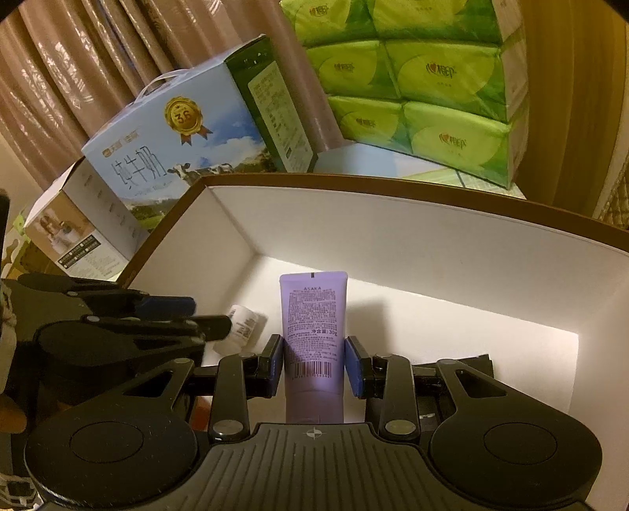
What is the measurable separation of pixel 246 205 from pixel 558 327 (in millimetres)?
282

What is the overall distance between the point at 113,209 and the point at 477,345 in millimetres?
531

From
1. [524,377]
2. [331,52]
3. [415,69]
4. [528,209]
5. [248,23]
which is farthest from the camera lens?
[248,23]

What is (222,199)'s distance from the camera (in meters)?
0.259

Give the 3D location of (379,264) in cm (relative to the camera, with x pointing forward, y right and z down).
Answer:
(22.8, 5.2, -0.6)

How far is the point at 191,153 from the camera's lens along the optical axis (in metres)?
0.289

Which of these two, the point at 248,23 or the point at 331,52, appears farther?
the point at 248,23

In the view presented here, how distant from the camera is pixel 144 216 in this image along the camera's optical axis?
396 millimetres

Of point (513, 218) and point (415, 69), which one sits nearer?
point (513, 218)

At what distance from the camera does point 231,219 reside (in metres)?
0.284

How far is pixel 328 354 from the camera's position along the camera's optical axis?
0.443 feet

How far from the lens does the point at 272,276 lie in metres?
0.303

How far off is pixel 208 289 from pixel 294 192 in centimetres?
14.0

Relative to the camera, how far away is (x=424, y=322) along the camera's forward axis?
22.2 centimetres

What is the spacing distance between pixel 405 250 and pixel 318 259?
3.62 inches

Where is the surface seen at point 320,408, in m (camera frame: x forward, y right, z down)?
(0.126, 0.003, 0.063)

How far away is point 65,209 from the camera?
30.8cm

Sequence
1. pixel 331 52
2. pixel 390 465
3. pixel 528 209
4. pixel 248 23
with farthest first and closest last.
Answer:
1. pixel 248 23
2. pixel 331 52
3. pixel 528 209
4. pixel 390 465

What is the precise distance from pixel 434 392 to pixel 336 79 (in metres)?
0.378

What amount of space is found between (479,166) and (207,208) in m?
0.287

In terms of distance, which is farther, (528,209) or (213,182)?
(213,182)

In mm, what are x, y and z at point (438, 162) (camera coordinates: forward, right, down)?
(320, 153, -134)

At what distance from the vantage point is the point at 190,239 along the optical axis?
250mm
